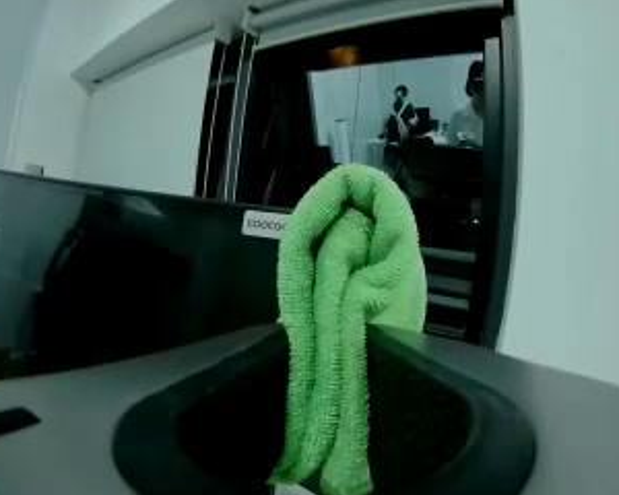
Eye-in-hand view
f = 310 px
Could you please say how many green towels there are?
There is one green towel.
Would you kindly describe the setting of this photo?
It is an indoor room with pale walls.
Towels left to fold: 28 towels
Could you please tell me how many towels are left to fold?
28 towels
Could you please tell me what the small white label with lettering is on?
On the dark, glossy panel
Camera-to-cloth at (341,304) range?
10.1 centimeters
